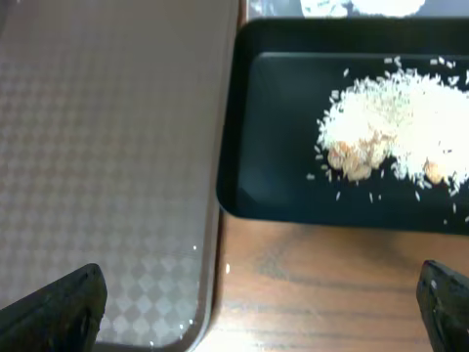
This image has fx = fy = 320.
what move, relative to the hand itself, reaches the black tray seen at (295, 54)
right 3.9 centimetres, up 4.9 centimetres, forward 26.9 centimetres
